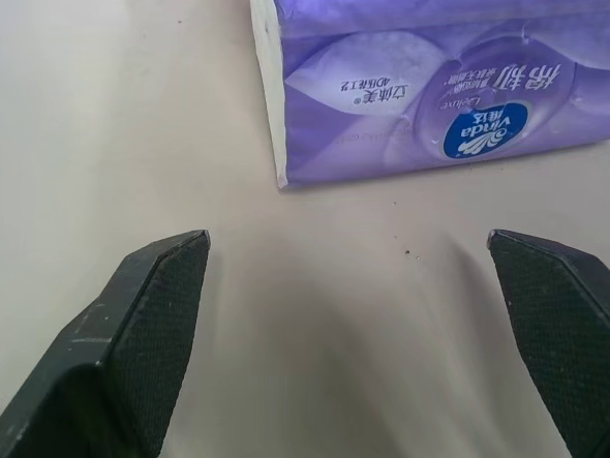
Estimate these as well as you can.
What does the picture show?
A purple Vinda tissue pack lies on a pale surface, with two dark gripper fingers in the foreground.
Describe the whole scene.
A purple pack with white Chinese text and a blue oval logo lies at the top of the view, with its printing upside down. Two dark gripper fingers reach in from the lower left and right, with nothing held between them. The surface is plain and pale, with a few tiny dark specks and soft shadows.
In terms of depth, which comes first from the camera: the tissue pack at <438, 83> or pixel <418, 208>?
The tissue pack at <438, 83>.
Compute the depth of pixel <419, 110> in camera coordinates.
I'd say 109 mm.
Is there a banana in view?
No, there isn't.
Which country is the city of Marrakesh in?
Marrakesh is in Morocco.
